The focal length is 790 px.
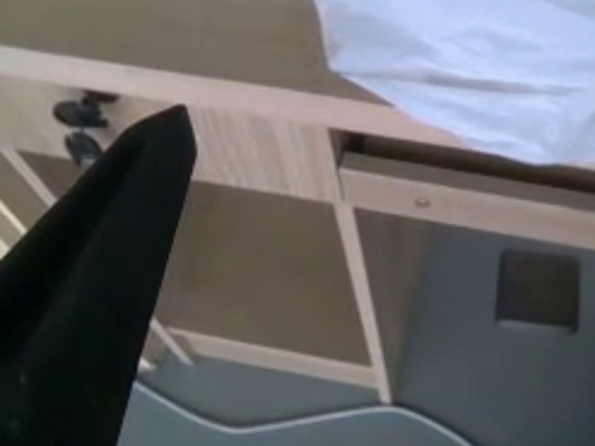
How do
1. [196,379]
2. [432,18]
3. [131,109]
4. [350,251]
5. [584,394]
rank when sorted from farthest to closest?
[196,379] → [584,394] → [350,251] → [131,109] → [432,18]

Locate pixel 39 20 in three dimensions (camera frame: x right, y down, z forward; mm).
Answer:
(-144, -116, 471)

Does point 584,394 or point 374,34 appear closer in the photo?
point 374,34

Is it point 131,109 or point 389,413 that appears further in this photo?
point 389,413

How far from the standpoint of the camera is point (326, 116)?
42.9 centimetres

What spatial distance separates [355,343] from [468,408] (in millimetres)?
188

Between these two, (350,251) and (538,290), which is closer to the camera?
(350,251)

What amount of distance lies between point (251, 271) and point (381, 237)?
0.315 m

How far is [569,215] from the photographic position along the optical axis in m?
0.491

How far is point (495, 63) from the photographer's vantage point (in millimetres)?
343

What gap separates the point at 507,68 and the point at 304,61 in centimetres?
12.6

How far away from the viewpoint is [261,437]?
106.2 centimetres

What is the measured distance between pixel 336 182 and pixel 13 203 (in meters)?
0.346

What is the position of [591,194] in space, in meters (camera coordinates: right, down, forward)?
(0.189, -0.018, 0.488)

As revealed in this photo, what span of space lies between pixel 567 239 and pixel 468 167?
83 mm

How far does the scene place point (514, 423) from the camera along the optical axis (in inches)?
39.86

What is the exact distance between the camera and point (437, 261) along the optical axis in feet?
3.749

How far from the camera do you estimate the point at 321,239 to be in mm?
1025

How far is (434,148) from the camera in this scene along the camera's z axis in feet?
1.665

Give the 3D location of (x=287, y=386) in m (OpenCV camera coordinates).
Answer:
(-0.007, 0.217, 1.089)

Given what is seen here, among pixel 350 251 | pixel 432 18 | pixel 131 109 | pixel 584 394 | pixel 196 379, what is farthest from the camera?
pixel 196 379

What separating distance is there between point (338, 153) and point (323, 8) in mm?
137

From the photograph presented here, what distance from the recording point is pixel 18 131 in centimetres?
58.0
